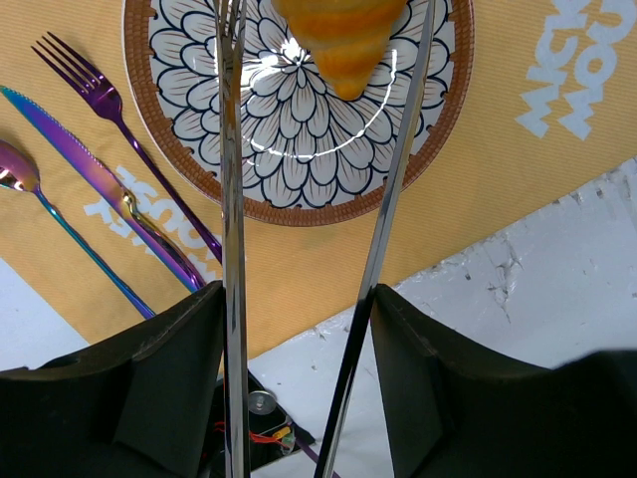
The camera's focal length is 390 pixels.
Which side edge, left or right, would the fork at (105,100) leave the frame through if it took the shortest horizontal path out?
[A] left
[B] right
[A]
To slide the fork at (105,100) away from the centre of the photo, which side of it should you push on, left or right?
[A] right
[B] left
[A]
